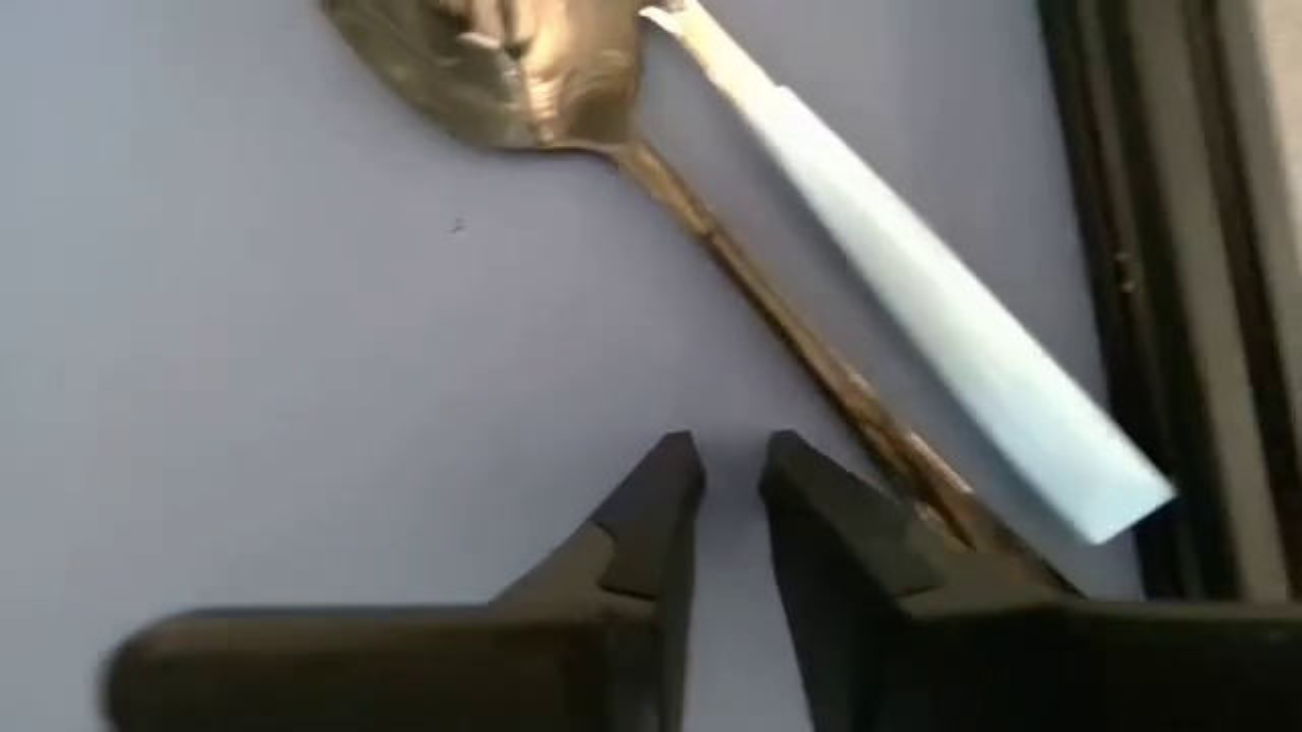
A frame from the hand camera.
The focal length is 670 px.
Euclidean the white handle at pixel (x=1054, y=436)–the large shiny gold-toned spoon at pixel (x=513, y=70) (meters) ... 0.09
the large shiny gold-toned spoon camera distance (meters) ... 0.09
